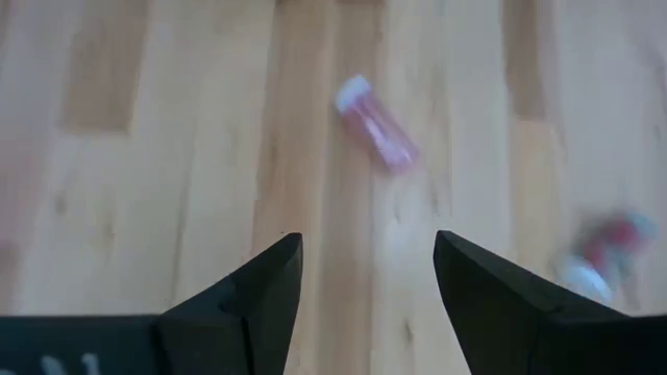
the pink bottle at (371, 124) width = 2.5 cm
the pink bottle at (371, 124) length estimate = 6.9 cm
